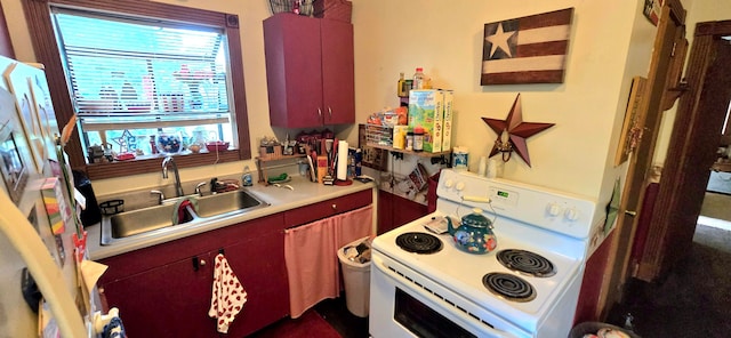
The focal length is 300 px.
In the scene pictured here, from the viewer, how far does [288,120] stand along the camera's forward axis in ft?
6.48

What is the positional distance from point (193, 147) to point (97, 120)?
0.49 metres

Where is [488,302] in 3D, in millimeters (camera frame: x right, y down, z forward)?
(398, 432, 960)

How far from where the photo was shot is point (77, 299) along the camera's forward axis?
0.52 m

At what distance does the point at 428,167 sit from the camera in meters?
1.83

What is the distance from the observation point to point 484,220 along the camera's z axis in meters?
1.26

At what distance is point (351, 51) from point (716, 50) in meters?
2.40

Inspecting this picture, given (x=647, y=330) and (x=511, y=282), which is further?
(x=647, y=330)

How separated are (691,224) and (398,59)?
9.72ft

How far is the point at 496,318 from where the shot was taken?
0.94 metres

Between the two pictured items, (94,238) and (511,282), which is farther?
(94,238)

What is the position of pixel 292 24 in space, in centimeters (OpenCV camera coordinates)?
(-46, -91, 186)

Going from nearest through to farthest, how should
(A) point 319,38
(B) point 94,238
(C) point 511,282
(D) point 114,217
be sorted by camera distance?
1. (C) point 511,282
2. (B) point 94,238
3. (D) point 114,217
4. (A) point 319,38

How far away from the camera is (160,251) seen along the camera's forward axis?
4.50 ft

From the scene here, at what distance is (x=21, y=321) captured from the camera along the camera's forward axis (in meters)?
0.30

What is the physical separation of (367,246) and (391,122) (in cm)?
89

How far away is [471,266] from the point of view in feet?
3.81

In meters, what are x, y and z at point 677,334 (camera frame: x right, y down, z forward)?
(1.96, 1.03, 1.85)

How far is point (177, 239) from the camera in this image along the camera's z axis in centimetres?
140

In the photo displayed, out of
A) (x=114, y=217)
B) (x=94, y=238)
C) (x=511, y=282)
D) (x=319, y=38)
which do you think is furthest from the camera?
(x=319, y=38)

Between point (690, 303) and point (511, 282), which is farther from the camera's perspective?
point (690, 303)

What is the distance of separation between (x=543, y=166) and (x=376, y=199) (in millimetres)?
1185

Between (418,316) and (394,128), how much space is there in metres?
0.94
